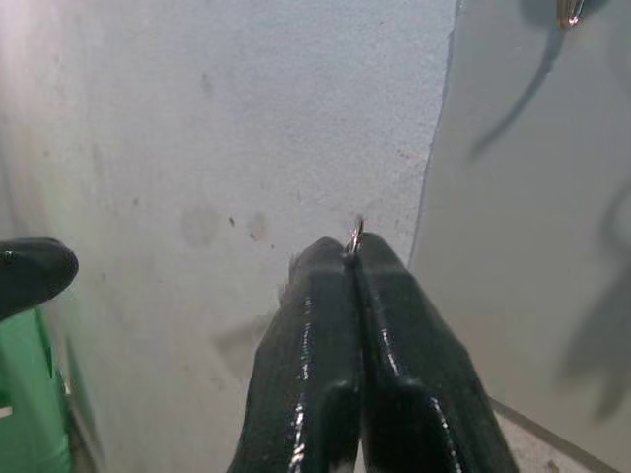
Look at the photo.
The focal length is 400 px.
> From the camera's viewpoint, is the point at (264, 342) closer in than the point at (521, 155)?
yep
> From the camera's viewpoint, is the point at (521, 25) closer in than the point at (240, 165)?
yep
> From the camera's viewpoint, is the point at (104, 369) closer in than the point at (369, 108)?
nope
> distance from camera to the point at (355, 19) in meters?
0.192 metres
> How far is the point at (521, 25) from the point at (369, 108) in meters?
0.074 metres
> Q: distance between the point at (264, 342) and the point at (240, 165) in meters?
0.243 metres
